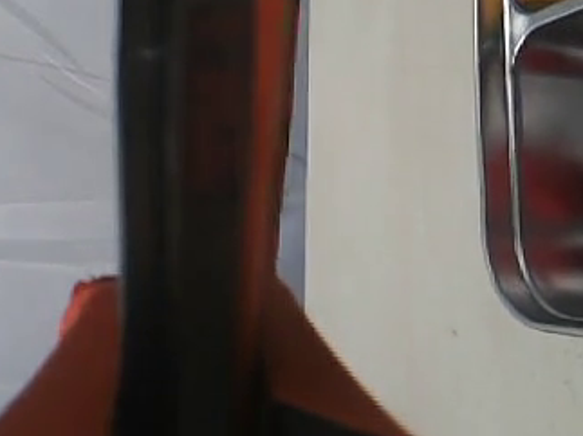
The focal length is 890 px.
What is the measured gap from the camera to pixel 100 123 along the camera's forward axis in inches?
29.39

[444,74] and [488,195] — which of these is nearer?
[488,195]

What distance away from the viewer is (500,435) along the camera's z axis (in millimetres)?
506

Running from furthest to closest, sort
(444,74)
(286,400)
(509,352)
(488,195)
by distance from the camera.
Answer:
1. (444,74)
2. (509,352)
3. (488,195)
4. (286,400)

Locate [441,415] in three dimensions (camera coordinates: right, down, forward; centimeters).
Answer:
(8.6, 11.4, 56.1)

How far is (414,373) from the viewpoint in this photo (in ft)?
1.94

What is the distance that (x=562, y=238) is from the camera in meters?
0.41

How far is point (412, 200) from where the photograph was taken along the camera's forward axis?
0.60 m

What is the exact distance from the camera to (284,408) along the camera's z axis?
8.7 cm

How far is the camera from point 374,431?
0.08 metres

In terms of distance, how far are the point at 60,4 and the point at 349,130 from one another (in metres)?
0.27

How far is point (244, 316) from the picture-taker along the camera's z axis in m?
0.09

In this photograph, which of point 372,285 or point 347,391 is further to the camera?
point 372,285

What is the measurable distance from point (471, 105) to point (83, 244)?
0.36m

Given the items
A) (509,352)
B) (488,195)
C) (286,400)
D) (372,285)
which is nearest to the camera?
(286,400)

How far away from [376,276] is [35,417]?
1.856 feet

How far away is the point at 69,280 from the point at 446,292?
0.33 metres

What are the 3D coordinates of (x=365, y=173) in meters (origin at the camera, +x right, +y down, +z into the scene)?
(0.054, -0.033, 0.660)

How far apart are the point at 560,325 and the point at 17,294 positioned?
1.593 ft

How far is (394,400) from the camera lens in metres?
0.62

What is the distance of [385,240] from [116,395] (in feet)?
1.80

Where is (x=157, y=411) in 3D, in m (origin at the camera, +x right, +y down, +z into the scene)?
(-0.013, 0.019, 0.091)

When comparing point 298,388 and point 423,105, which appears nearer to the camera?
point 298,388
